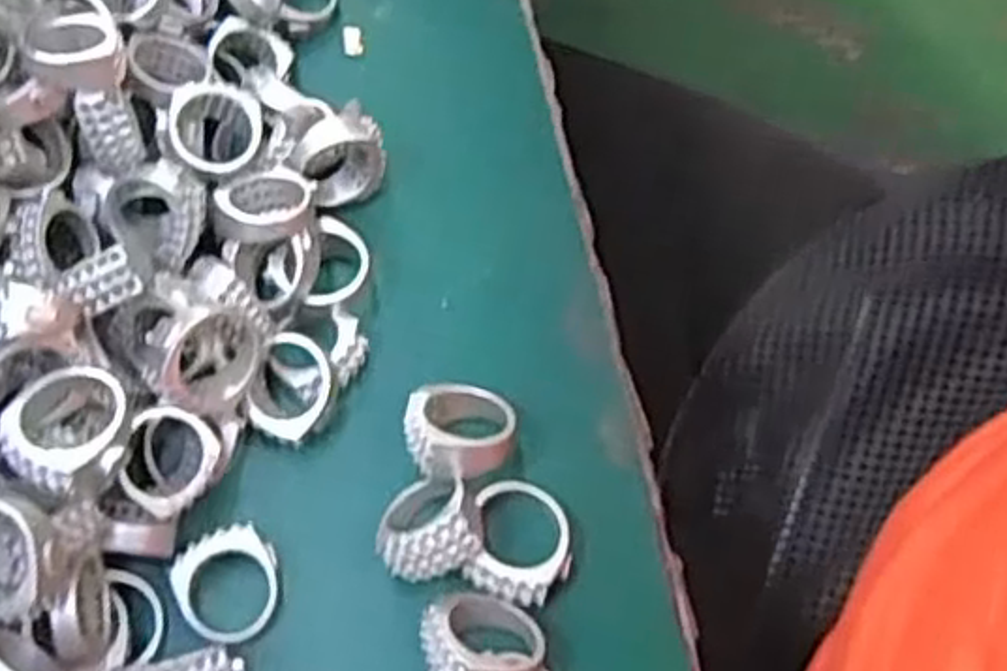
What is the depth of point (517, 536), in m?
0.246
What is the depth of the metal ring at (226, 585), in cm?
25.3
